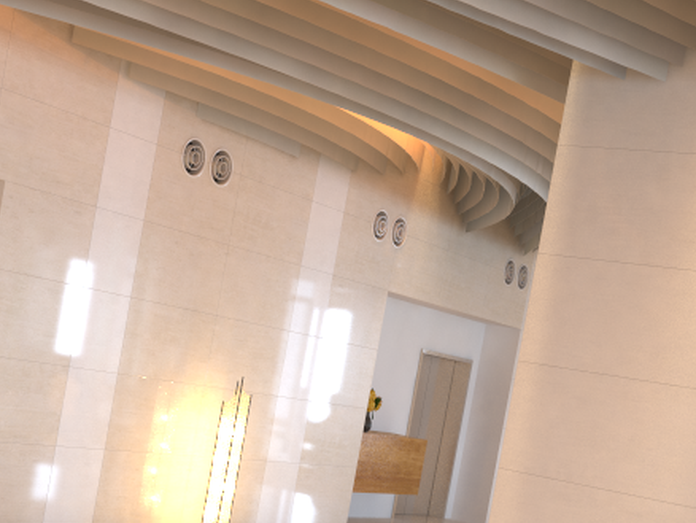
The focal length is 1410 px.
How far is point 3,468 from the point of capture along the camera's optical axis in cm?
1075

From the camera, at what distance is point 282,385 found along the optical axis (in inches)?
545

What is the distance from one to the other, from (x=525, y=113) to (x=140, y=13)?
11.5 feet

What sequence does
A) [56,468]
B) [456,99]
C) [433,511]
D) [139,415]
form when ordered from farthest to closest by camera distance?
1. [433,511]
2. [139,415]
3. [56,468]
4. [456,99]

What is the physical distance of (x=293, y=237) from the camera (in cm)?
1375

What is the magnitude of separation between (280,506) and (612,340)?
687cm

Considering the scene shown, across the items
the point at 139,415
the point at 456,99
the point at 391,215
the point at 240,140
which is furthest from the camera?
the point at 391,215

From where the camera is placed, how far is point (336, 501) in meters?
14.9

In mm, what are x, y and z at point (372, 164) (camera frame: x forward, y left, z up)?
(14450, -244, 963)

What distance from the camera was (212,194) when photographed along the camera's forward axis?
12617mm

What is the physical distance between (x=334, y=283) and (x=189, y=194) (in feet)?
8.43

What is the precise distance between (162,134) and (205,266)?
1.32 metres

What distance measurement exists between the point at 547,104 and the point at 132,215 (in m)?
3.48

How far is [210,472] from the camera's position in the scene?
492 inches

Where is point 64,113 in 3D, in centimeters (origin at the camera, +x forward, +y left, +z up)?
(1098, 218, 113)

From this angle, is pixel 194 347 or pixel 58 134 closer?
pixel 58 134

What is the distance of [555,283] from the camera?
26.5ft

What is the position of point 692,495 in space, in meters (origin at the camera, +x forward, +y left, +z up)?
(7.46, -1.83, -1.24)

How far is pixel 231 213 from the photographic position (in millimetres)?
12879

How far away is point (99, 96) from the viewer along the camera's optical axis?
11.3 meters

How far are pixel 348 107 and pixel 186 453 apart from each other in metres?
3.94

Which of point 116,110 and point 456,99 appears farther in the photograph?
point 116,110

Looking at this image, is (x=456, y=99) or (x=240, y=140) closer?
(x=456, y=99)
